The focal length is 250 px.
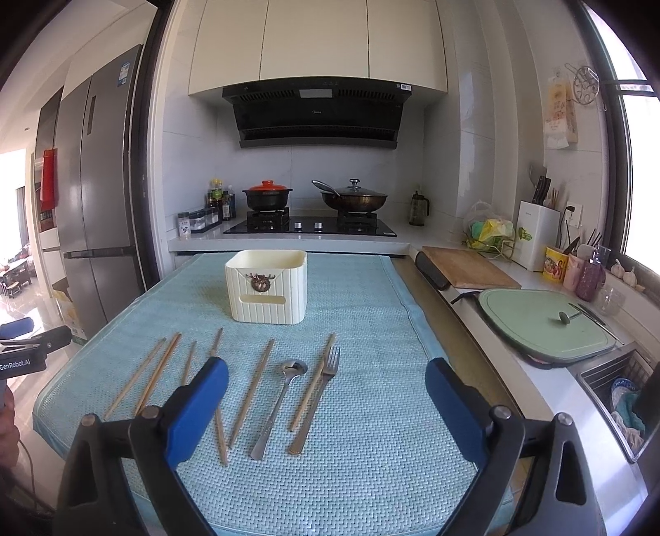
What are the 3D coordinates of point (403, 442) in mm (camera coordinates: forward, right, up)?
(266, 98, -198)

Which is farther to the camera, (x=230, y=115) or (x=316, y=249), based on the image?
(x=230, y=115)

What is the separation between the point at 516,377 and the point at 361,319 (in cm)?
34.0

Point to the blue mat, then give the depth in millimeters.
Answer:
(371, 454), 253 millimeters

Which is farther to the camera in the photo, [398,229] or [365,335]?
[398,229]

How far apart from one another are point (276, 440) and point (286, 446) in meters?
0.02

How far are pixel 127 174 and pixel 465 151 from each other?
56.98 inches

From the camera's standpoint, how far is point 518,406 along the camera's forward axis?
10.86 inches

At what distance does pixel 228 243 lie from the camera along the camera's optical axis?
0.95 meters

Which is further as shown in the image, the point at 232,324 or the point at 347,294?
the point at 347,294

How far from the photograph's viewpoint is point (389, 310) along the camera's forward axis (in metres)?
0.57

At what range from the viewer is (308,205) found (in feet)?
4.73

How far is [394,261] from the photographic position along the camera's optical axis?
2.987ft

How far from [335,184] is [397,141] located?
0.43m

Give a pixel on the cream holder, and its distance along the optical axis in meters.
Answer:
[268, 289], 0.483 meters

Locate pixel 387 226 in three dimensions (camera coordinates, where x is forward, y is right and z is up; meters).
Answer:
(1.182, 0.296, 0.285)

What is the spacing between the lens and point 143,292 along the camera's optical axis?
38.73 inches

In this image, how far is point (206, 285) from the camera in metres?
0.68

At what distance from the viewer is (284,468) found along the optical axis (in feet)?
0.76
